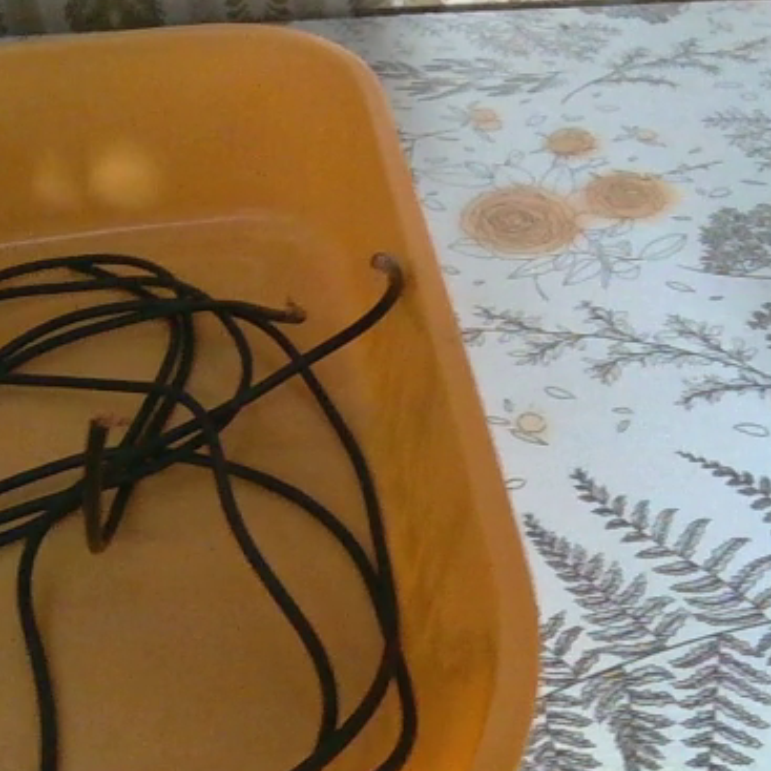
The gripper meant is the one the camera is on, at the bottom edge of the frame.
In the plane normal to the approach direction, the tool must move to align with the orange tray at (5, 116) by 11.0 centimetres to the left and 5.3 centimetres up.
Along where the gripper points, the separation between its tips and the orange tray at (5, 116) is 19.5 centimetres.
